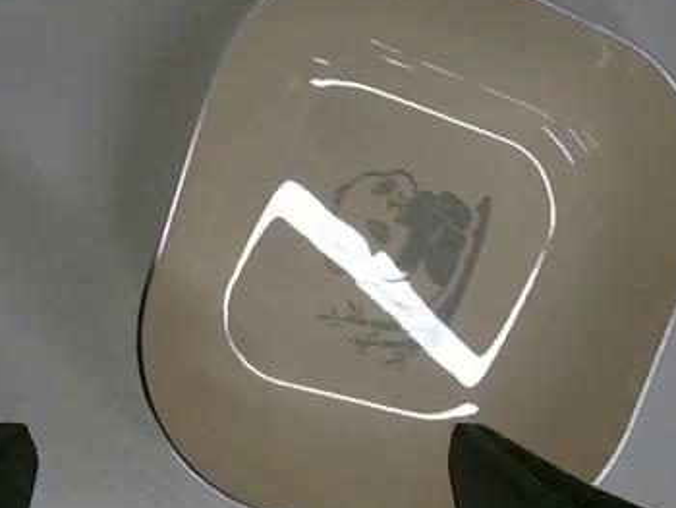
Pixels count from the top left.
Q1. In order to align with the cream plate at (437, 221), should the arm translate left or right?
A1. The answer is right.

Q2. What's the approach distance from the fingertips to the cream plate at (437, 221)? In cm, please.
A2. Roughly 8.9 centimetres ahead of the tips.

